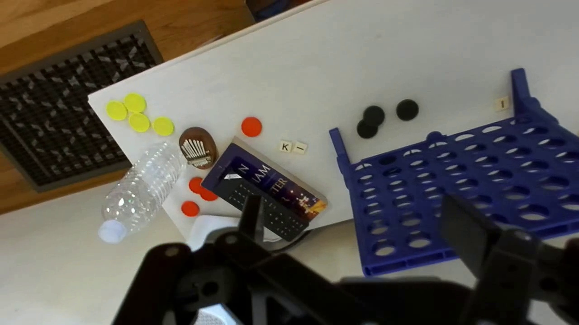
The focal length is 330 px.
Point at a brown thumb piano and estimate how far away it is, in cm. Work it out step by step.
Position in the image: (197, 148)
Opposite edges: (187, 129), (210, 167)
Span in pixels = √((210 − 187)² + (167 − 129)²) = 44 px
Physical span ≈ 7.0 cm
Distance = focal length × physical span ÷ span in pixels = 330 × 7.0 ÷ 44 = 52.5 cm
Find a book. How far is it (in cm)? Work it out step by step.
Position in the image: (289, 185)
Opposite edges: (217, 160), (305, 218)
Span in pixels = √((305 − 217)² + (218 − 160)²) = 105 px
Physical span ≈ 17.5 cm
Distance = focal length × physical span ÷ span in pixels = 330 × 17.5 ÷ 105 = 55.0 cm
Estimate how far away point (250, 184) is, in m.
0.514
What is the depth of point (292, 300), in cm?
8.1
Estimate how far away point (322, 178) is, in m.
0.566
